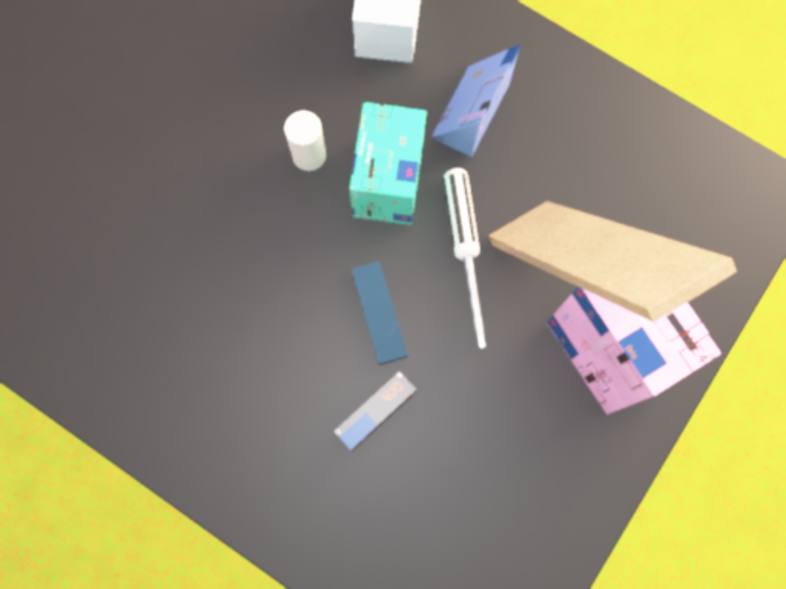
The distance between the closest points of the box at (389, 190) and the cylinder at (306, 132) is 0.032 m.
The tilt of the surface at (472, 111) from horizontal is 61°.
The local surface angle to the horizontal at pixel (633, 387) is 90°.
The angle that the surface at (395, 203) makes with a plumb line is 1°.
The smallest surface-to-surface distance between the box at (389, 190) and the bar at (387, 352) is 0.038 m.
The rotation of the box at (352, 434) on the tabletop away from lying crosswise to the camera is 43°.
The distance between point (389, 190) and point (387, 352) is 0.133 m.
